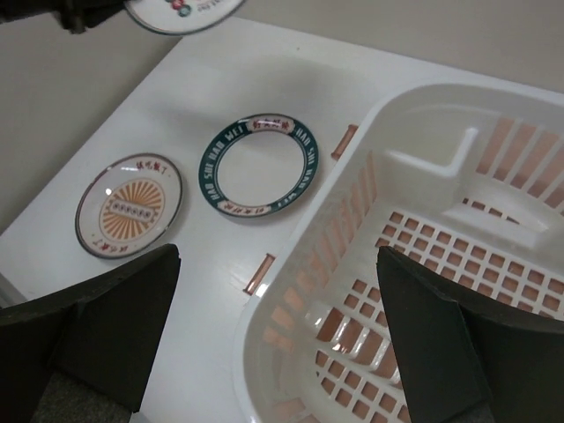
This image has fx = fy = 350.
What distance is the patterned white plate near x=161, y=17 from the camera at? (in cm) Digits only.
Answer: 41.3
What is the remaining forward travel for the fingers to reach the dish rack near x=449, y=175? (in cm) Digits only.
Answer: 19.4
For the next grasp on the dish rack, shift left or shift right?
Answer: right
How much left-right adjustment before the fingers are lined up with the patterned white plate near x=161, y=17? (in cm) Digits only. Use signs: + is left.
Answer: 15.1
